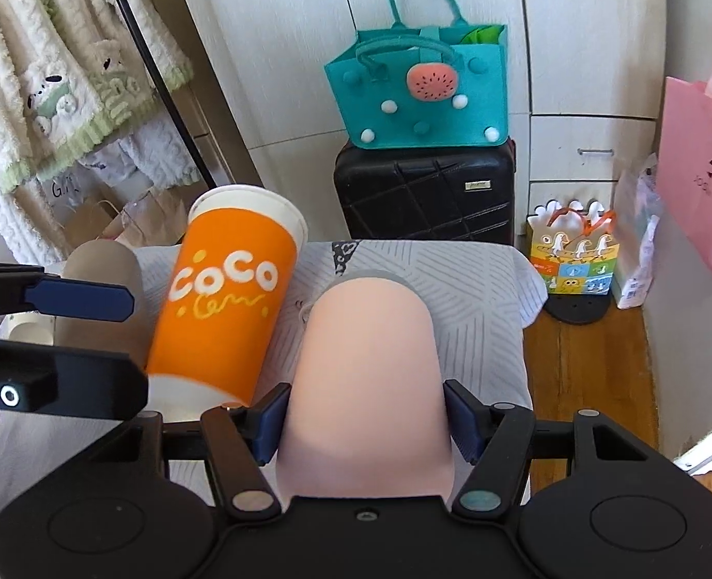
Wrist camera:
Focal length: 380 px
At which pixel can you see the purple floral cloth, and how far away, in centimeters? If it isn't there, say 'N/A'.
N/A

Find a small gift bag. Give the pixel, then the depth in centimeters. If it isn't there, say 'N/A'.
573,258, 86.1 centimeters

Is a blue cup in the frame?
no

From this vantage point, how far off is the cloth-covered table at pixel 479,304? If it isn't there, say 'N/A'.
22.6 centimeters

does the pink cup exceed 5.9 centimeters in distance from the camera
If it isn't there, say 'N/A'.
yes

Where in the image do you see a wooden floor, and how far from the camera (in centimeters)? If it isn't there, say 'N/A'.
588,382, 82.9 centimeters

